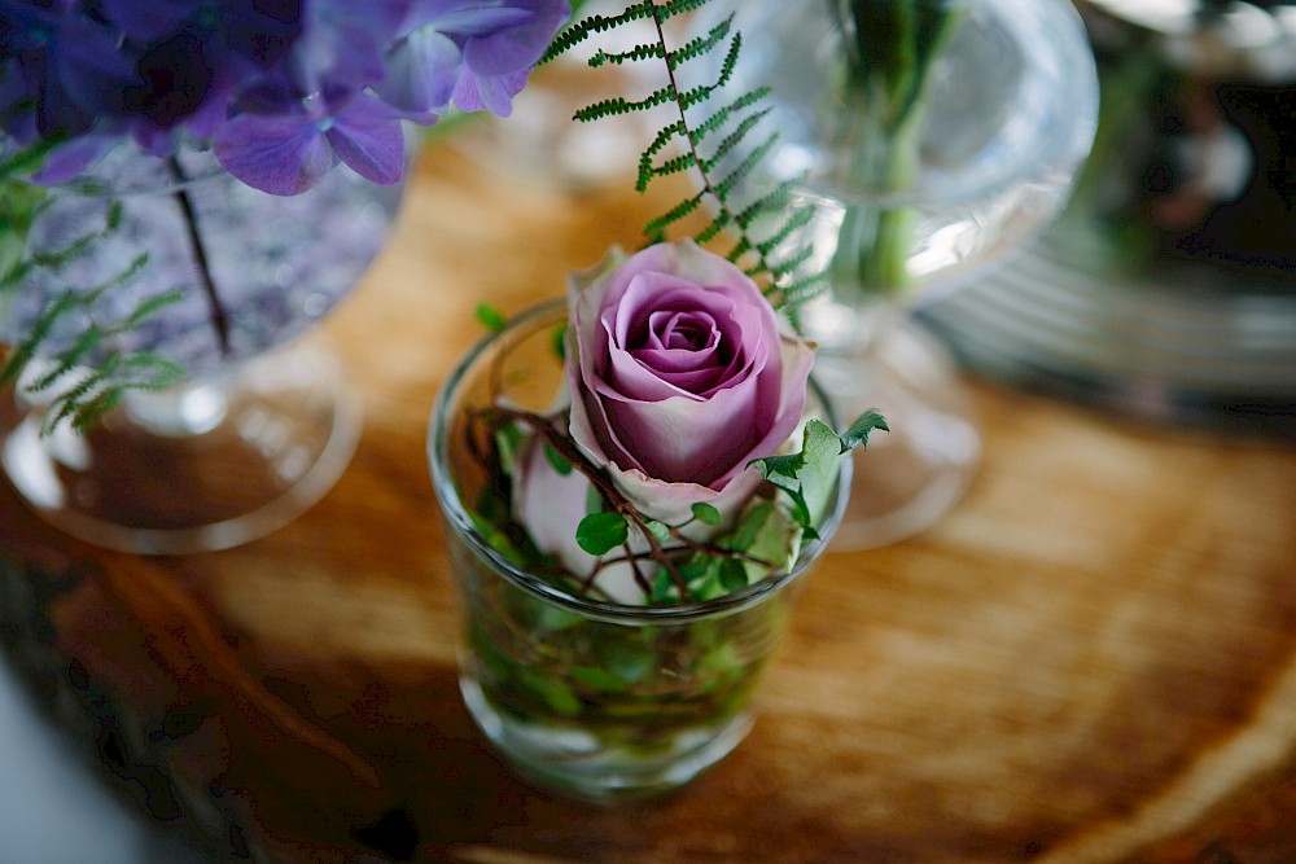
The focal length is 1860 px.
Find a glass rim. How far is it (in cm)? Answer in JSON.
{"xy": [586, 602], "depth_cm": 34.0}
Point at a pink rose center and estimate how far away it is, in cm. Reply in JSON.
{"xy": [683, 349], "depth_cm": 32.4}
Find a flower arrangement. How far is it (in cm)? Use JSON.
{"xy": [668, 438], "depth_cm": 32.1}
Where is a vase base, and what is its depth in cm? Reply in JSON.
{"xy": [599, 761], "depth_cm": 39.2}
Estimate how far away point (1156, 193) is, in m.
0.479
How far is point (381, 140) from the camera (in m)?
0.316
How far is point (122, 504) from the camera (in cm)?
44.6
